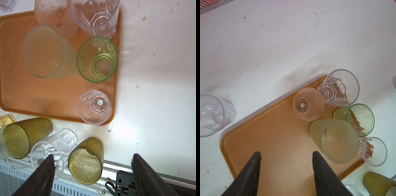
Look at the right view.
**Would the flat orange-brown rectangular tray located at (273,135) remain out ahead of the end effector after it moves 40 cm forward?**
Nope

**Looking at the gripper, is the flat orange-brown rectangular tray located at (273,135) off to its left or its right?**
Left

